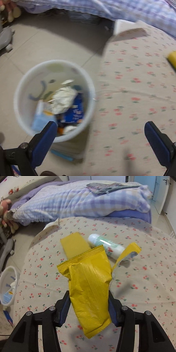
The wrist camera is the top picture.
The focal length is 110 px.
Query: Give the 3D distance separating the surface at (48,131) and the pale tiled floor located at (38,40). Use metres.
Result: 0.873
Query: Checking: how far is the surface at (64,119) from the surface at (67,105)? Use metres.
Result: 0.041
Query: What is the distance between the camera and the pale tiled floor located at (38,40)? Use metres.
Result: 0.753
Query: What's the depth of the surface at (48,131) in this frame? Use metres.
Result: 0.089
